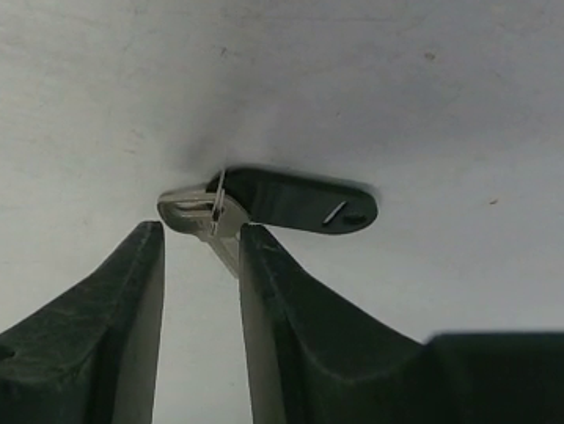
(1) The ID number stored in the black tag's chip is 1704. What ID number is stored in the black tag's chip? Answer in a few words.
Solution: 1704
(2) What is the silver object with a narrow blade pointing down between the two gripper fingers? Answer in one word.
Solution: Key
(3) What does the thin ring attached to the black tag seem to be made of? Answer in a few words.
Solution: Silvery metal
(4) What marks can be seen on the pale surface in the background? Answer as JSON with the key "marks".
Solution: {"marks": "small dark specks and faint smudges"}
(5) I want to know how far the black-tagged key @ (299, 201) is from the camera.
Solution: 16.9 cm.
